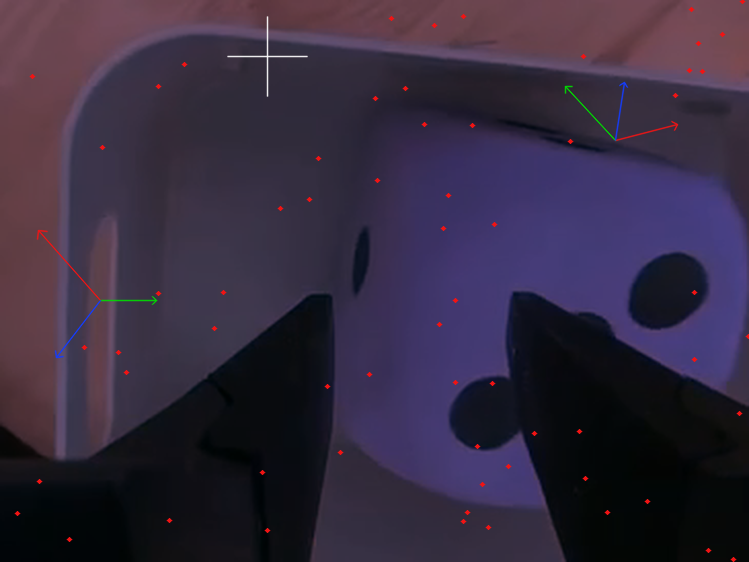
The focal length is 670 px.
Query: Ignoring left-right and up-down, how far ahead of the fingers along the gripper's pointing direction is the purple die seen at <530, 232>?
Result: Approx. 1.8 centimetres
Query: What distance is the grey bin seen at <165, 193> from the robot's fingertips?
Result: Approx. 11.1 centimetres
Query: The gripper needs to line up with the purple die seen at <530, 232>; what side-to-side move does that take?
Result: Right: 2.3 centimetres
